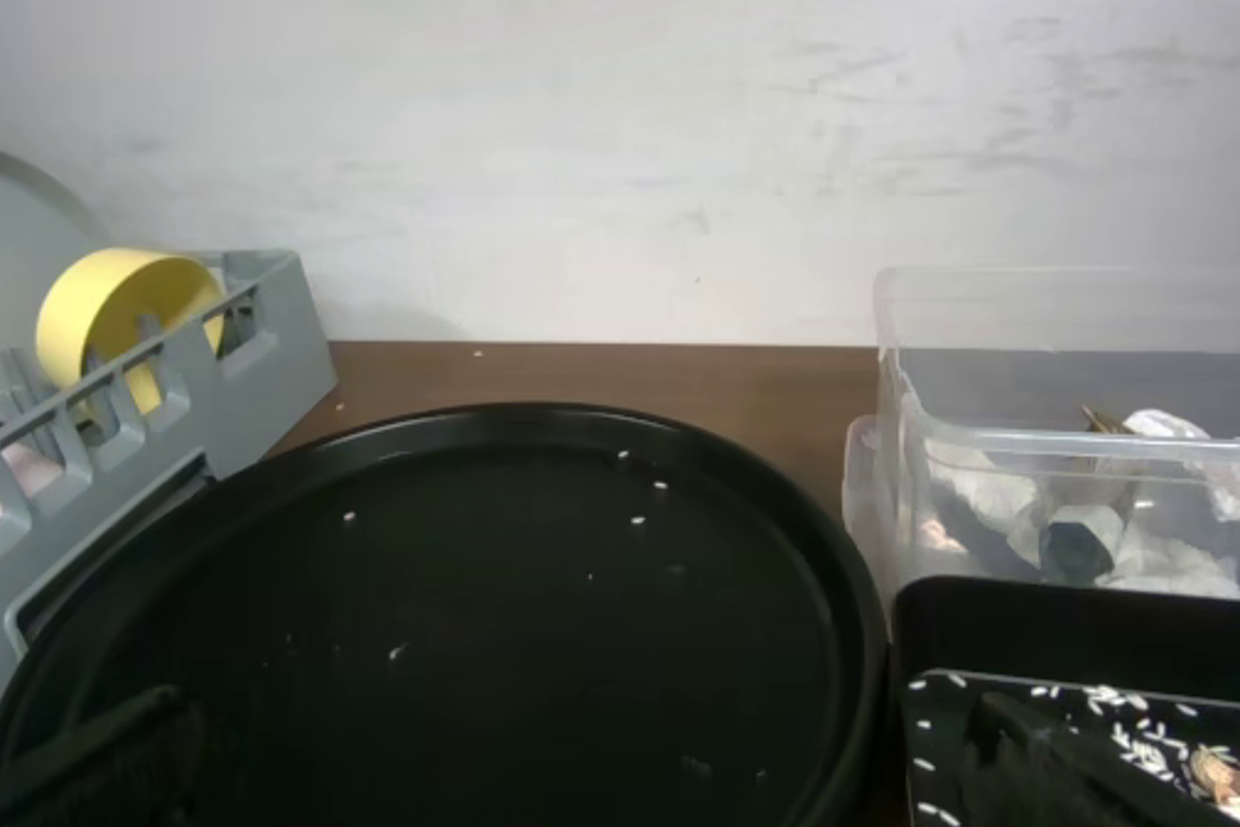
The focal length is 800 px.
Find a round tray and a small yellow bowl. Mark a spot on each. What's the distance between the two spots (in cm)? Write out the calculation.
Round tray: pixel (509, 617), depth ≈ 35.9 cm
Small yellow bowl: pixel (126, 283), depth ≈ 45.6 cm
Difference in the image plane ≈ 28.5 cm
Depth difference = 45.6 − 35.9 = 9.7 cm
Distance = √(difference in the image plane² + depth difference²) = √(28.5² + 9.7²) = 30.1 cm
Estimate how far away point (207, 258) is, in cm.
58.9
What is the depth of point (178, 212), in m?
0.671
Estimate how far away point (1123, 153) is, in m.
0.497
